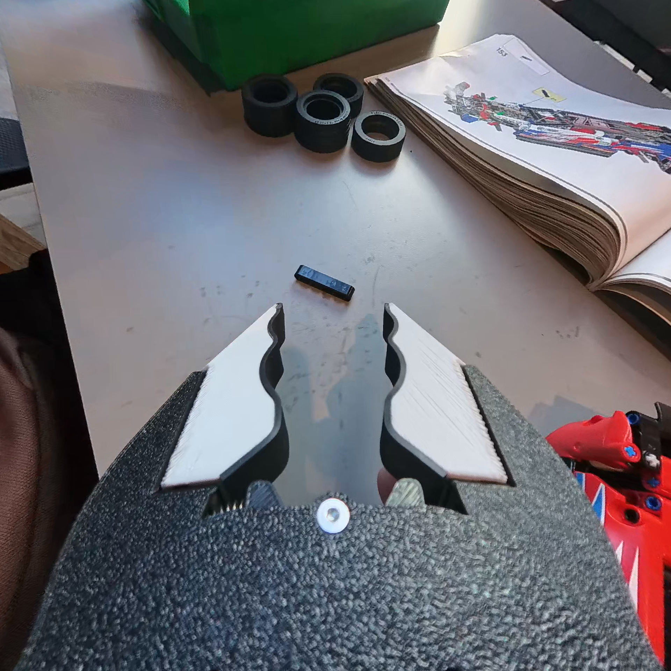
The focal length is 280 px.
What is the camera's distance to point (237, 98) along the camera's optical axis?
0.805 ft

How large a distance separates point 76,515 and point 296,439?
152 millimetres

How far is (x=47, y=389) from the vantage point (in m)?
0.19

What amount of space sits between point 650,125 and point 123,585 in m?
0.40

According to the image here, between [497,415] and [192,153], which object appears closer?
[497,415]

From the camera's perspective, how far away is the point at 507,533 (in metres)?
0.05

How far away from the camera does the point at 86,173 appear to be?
20.3cm

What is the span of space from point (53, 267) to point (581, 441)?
1.004ft

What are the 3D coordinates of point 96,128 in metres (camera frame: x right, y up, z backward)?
(-0.186, 0.162, -0.220)

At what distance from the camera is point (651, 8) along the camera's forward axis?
12.77 inches

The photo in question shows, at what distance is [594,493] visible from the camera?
0.12 metres

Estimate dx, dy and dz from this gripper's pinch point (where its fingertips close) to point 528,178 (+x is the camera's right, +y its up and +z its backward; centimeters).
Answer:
(13.4, 9.5, -4.3)

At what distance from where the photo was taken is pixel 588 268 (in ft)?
0.63

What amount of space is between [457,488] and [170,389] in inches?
5.85

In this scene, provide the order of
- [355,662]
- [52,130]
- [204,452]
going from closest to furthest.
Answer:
[355,662] → [204,452] → [52,130]

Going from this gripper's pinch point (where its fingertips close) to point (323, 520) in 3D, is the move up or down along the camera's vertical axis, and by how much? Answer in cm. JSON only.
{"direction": "down", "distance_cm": 4.8}

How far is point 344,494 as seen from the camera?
0.14m

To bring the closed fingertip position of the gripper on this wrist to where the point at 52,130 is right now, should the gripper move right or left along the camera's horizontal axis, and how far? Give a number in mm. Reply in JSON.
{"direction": "left", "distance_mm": 216}

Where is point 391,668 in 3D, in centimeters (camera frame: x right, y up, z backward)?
(0.7, -4.3, -3.6)

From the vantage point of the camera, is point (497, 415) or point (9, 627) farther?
point (9, 627)

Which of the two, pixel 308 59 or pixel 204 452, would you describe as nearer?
pixel 204 452

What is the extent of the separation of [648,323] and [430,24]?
1.207 feet

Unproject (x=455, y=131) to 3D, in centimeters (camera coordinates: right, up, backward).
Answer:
(9.2, 15.7, -21.6)

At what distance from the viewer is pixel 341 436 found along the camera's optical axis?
0.15m

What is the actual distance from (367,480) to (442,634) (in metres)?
0.11

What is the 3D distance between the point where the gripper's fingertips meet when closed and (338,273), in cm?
4.5

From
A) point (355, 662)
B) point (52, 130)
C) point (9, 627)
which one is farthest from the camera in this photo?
point (52, 130)
